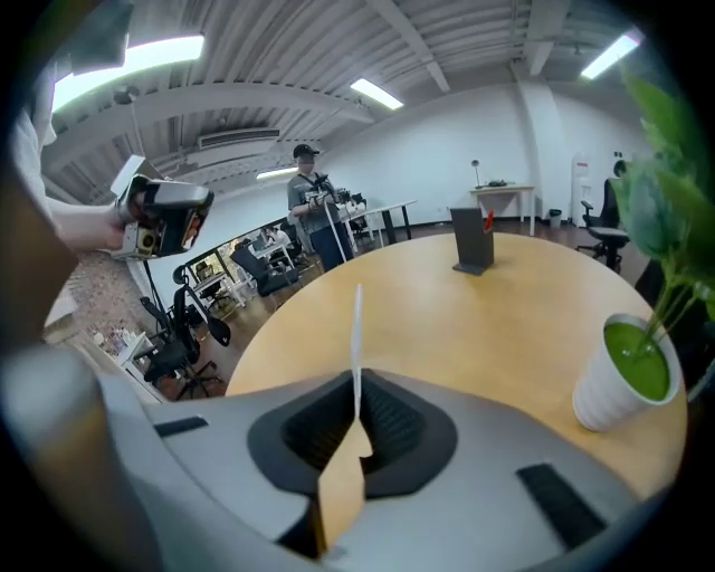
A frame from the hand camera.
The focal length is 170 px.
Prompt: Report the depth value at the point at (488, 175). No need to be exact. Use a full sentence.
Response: The distance from the camera to the point at (488, 175) is 2.4 m.

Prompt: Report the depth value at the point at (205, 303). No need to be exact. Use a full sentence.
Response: The distance from the camera to the point at (205, 303) is 3.6 m.

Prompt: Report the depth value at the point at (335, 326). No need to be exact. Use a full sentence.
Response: The distance from the camera to the point at (335, 326) is 0.4 m.

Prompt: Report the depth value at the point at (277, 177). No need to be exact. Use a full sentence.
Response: The distance from the camera to the point at (277, 177) is 4.2 m.

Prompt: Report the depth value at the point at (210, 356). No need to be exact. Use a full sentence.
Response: The distance from the camera to the point at (210, 356) is 1.8 m.

